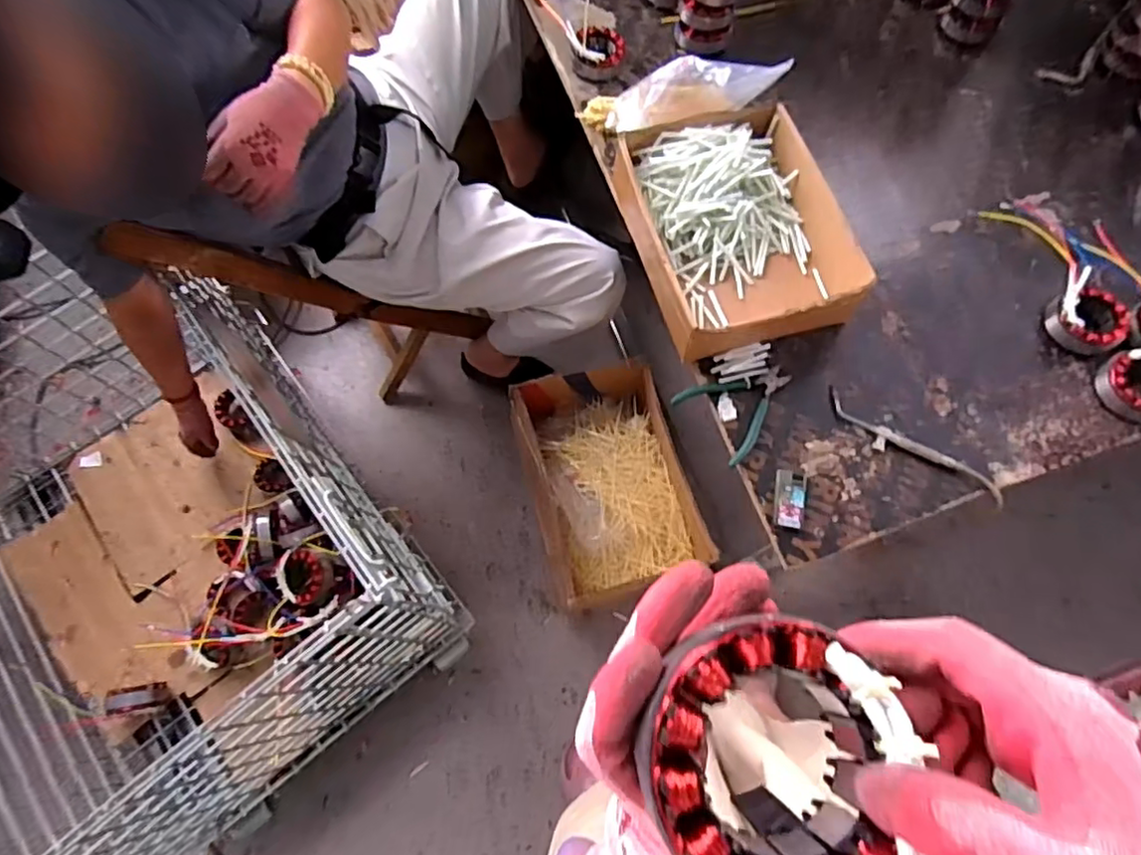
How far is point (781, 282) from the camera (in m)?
0.808
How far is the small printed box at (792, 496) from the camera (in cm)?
75.2
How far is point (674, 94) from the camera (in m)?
0.854
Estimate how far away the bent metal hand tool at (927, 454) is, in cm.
77.4
